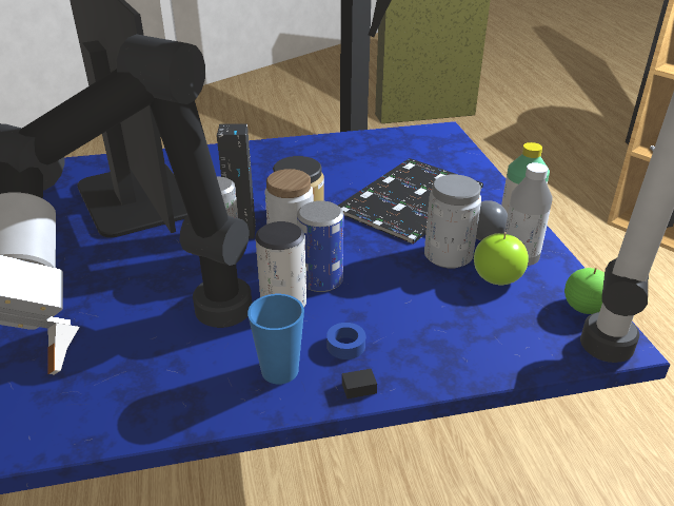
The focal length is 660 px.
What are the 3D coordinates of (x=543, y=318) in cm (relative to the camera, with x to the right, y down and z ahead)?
(29.1, 9.3, 93.1)

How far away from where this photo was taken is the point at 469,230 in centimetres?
98.8

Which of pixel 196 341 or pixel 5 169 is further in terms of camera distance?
pixel 196 341

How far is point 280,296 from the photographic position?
81.7 cm

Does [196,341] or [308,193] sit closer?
[196,341]

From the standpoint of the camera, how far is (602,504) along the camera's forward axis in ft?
4.616

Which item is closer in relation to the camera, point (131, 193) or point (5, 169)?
point (5, 169)

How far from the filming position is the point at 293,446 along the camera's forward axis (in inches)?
60.22

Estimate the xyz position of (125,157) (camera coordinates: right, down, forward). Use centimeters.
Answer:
(-35.8, -16.1, 112.1)

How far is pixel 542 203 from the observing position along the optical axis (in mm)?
973

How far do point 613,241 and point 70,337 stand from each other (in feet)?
6.450

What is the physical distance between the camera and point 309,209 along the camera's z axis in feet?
3.077

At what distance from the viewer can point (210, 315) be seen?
89.9cm

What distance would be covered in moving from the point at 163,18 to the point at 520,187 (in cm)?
212.8

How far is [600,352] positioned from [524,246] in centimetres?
21.8

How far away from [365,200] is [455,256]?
0.234 m

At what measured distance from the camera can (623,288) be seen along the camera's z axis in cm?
79.8
